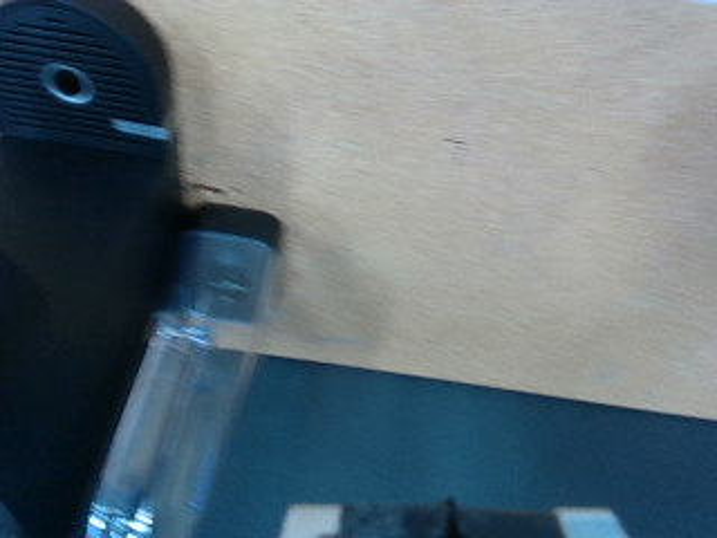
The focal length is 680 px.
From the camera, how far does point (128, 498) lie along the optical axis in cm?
35.8

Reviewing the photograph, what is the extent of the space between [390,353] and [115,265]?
33.3cm

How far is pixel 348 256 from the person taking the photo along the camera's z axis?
57.6 cm

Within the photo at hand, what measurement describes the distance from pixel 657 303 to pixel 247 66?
0.386 m

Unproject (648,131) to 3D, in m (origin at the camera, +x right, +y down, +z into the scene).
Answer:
(0.182, -0.089, 0.451)

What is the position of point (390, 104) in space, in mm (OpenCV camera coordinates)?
(14, -109, 455)

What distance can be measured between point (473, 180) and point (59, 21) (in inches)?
11.23

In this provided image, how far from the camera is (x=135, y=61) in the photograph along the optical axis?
41.5cm

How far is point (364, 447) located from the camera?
2.177ft

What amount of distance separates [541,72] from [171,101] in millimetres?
239

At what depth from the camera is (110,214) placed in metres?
0.434

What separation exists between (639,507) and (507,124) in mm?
419

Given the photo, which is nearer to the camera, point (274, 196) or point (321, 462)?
point (274, 196)

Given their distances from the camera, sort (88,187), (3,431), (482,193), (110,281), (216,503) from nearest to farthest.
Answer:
(3,431)
(110,281)
(88,187)
(482,193)
(216,503)

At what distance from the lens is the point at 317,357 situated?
27.58 inches

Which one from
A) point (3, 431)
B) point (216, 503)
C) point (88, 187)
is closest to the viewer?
point (3, 431)

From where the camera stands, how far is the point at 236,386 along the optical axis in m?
0.464

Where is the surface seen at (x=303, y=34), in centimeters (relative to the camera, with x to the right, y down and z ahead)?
(-4.1, -14.3, 42.2)

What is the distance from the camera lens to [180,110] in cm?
47.7

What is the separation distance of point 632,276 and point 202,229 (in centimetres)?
34.5

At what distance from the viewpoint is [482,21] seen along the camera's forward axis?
1.326ft

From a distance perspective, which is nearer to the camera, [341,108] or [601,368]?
[341,108]

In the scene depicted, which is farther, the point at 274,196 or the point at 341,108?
the point at 274,196
